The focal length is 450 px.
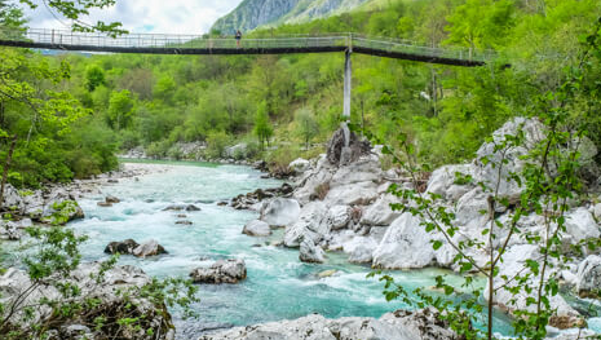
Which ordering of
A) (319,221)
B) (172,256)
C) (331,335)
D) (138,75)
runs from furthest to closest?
(138,75) → (319,221) → (172,256) → (331,335)

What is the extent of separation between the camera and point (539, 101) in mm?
2417

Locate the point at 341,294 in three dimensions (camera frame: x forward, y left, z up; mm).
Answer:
(9710, -881, -2676)

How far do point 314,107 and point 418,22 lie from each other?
14.7m

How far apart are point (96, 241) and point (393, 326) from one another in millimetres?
10258

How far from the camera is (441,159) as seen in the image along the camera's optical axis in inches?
865

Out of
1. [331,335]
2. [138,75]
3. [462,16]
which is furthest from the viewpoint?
[138,75]

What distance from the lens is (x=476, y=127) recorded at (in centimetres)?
1997

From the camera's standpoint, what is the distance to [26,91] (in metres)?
6.42

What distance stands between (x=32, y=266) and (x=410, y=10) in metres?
66.7

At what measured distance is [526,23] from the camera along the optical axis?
22.8m

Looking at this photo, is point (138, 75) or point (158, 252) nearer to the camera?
point (158, 252)

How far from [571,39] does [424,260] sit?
10176mm

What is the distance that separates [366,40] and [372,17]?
4128 centimetres

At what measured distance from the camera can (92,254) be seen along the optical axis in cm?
1172

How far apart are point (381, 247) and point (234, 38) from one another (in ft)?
57.8

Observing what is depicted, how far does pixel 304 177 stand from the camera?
27.1 m

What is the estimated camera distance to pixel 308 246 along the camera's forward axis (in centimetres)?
1253

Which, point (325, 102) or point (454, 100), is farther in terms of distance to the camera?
point (325, 102)

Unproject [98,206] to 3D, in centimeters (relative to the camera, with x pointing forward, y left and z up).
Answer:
(1900, 864, -155)

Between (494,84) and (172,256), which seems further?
(494,84)

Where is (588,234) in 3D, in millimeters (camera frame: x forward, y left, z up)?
(11406, -7127, -1607)

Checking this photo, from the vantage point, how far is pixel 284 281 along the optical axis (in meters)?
10.5
